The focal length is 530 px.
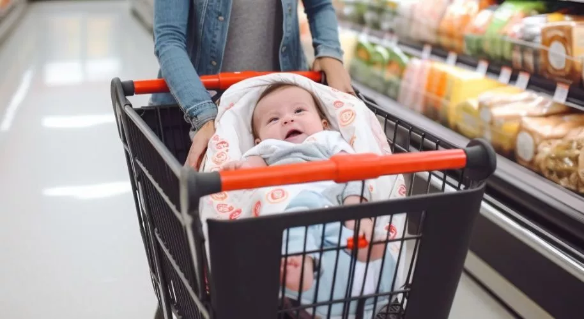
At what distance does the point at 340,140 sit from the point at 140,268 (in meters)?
1.19

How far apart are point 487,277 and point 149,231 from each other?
4.62 feet

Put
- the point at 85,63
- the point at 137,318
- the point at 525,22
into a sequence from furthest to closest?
the point at 85,63, the point at 525,22, the point at 137,318

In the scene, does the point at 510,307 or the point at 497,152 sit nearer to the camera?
the point at 510,307

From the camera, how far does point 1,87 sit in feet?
15.8

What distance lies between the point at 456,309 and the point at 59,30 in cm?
767

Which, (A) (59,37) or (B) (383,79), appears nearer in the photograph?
(B) (383,79)

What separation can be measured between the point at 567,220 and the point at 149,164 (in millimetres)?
1430

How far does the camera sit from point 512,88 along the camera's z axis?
2.50 meters

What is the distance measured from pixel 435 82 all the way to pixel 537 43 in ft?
2.28

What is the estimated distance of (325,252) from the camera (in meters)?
1.00

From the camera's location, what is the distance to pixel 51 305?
197 centimetres

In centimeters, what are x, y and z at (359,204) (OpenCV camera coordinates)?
(10, 7, 82)

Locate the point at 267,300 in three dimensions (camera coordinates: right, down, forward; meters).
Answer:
(-0.04, 0.22, 0.85)

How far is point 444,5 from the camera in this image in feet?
9.46

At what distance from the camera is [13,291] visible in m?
2.04

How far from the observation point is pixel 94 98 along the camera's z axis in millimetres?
4609

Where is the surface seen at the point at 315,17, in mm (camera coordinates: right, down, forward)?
(78, -473, 1770)

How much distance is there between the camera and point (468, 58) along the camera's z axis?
2658 millimetres

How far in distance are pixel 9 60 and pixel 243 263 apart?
20.0 ft

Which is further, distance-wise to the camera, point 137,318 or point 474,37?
point 474,37

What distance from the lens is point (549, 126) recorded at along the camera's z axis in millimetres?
2129

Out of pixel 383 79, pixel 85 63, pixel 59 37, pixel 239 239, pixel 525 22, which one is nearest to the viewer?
pixel 239 239
